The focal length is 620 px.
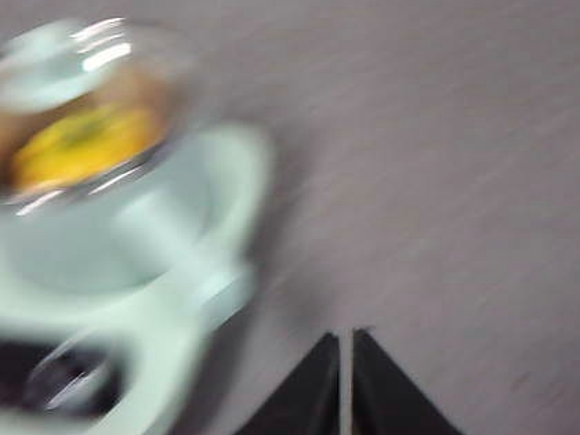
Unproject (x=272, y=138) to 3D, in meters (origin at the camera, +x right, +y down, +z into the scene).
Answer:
(-0.016, -0.072, 0.572)

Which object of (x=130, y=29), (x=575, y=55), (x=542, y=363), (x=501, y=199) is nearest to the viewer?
(x=542, y=363)

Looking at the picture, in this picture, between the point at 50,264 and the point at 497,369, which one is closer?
the point at 50,264

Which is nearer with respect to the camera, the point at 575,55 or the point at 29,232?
the point at 29,232

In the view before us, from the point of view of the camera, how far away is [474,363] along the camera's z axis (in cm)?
39.8

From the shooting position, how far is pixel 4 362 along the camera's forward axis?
14.50 inches

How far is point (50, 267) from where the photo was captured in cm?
36.9

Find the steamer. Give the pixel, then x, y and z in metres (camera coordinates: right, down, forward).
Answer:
[98,239], at (-0.105, 0.012, 0.357)

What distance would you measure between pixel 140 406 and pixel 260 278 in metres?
0.145

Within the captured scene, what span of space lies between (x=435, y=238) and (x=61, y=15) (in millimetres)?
536

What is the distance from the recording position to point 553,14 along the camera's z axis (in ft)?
2.199

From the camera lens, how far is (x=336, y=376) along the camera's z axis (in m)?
0.110

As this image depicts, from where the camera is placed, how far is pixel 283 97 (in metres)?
0.614

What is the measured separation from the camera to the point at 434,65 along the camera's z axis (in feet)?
2.055

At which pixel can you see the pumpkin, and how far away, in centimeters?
(76, 144), 39.8 centimeters

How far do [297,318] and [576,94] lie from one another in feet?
1.166

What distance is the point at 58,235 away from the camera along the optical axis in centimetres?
34.9

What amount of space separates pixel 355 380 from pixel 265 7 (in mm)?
684

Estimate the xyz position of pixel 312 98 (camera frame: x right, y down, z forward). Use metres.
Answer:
(0.022, -0.117, 0.608)

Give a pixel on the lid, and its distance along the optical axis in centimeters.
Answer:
(62, 82), 35.4 centimeters
